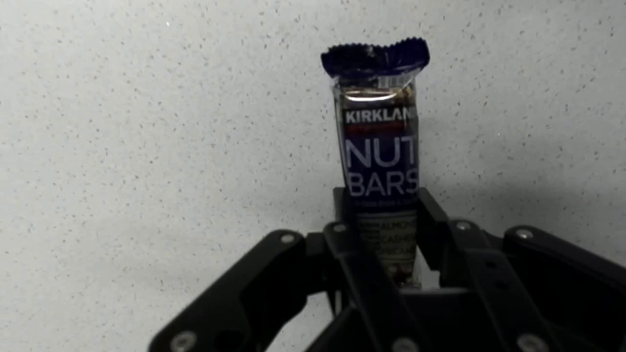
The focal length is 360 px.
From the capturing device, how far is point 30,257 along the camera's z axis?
35.3 centimetres

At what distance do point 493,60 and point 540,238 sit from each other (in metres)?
0.188

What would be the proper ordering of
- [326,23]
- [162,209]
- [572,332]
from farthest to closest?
[162,209]
[326,23]
[572,332]

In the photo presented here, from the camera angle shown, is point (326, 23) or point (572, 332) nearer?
point (572, 332)

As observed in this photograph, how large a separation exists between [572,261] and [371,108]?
0.081 metres

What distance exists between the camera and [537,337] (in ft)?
0.237

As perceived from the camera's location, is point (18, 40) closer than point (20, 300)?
Yes

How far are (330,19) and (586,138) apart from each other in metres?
0.213

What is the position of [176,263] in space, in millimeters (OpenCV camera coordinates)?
(-130, 82, 337)

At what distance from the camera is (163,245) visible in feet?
1.092

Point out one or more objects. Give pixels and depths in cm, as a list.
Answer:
- chocolate bar (378, 161): 14.4 cm

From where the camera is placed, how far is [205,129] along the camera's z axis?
301 mm

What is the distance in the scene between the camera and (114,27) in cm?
28.7

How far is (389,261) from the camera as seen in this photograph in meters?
0.159

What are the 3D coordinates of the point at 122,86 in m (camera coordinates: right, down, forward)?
(-0.160, -0.075, 0.298)

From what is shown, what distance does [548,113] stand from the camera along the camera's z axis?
0.270m

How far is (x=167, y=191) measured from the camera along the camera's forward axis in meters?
0.319

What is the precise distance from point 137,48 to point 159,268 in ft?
0.648
